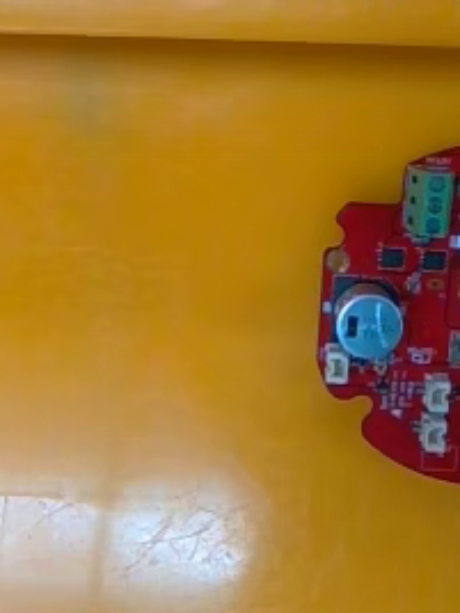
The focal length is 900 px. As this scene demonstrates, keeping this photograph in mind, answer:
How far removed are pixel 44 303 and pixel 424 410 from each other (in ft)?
0.342

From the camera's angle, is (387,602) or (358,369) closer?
(358,369)

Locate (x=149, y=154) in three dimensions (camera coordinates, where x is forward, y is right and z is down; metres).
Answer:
(0.226, -0.020, -0.038)

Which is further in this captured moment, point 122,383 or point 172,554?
point 172,554

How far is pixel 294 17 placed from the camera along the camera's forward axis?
150 mm

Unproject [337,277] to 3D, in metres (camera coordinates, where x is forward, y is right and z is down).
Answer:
(0.226, 0.027, -0.007)

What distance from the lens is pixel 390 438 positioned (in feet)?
0.776

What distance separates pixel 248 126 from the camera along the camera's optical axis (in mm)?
222

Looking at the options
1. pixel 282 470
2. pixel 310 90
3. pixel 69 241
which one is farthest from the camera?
pixel 282 470

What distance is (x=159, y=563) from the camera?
276 millimetres

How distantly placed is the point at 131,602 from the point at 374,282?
131 mm

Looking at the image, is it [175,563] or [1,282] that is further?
[175,563]

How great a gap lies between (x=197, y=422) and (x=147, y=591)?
0.206 ft

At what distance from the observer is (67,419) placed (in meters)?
0.258

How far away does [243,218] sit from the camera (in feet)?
0.757

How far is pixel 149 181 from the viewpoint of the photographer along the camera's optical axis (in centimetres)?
22.9

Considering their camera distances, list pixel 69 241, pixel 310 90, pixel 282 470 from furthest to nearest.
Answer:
pixel 282 470 → pixel 69 241 → pixel 310 90

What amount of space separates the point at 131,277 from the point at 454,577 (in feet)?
0.440

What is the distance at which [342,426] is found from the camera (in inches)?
9.94

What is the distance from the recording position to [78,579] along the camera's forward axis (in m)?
0.281

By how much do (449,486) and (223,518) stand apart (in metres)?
0.067

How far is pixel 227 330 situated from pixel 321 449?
0.045m

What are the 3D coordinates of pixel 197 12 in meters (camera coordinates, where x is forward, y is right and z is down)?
(0.151, -0.005, -0.049)
